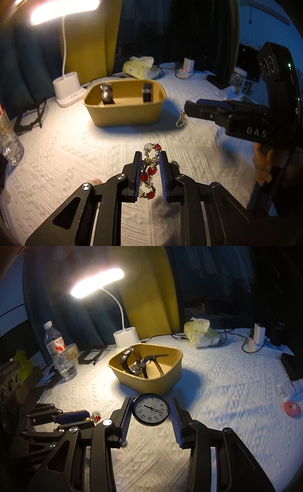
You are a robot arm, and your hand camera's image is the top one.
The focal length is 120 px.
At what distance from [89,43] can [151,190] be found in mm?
448

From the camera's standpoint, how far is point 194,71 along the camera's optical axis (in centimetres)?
46.2

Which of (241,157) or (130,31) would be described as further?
(130,31)

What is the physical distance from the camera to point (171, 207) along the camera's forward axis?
122 millimetres

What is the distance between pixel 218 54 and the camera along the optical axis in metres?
0.738

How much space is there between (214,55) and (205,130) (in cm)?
91.3

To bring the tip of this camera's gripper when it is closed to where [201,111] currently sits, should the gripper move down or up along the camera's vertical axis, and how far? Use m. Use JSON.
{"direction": "up", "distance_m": 0.049}

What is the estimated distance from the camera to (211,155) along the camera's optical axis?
186 millimetres

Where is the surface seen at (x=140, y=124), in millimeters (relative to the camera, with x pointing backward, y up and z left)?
(-233, -2, 19)

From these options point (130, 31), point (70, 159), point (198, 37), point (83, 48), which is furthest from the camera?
point (198, 37)

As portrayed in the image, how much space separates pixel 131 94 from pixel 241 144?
30.2cm

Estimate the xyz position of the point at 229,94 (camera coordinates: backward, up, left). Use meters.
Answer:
(-0.351, 0.107, -0.291)

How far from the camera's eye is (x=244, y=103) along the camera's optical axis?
137 mm

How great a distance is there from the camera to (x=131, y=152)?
0.614 ft

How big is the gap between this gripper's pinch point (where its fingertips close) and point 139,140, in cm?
7.9

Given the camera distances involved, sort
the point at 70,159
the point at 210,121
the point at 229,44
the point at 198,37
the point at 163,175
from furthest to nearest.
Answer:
the point at 198,37 > the point at 229,44 > the point at 210,121 > the point at 70,159 > the point at 163,175

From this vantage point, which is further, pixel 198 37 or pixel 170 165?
pixel 198 37

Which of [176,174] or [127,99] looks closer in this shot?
[176,174]

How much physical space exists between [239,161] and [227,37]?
99.0 centimetres

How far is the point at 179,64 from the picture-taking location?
53.7 cm

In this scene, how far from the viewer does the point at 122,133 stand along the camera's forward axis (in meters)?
0.217

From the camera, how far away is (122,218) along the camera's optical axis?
0.106 metres

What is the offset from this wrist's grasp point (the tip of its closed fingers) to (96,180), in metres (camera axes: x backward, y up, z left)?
(-0.011, -0.047, 0.078)

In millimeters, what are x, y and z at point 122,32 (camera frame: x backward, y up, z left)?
(-422, 438, 132)

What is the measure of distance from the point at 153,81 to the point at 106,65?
0.905ft

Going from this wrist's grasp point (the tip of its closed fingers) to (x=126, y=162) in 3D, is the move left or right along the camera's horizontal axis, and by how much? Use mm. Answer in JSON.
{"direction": "left", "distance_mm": 37}

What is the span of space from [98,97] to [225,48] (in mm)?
1011
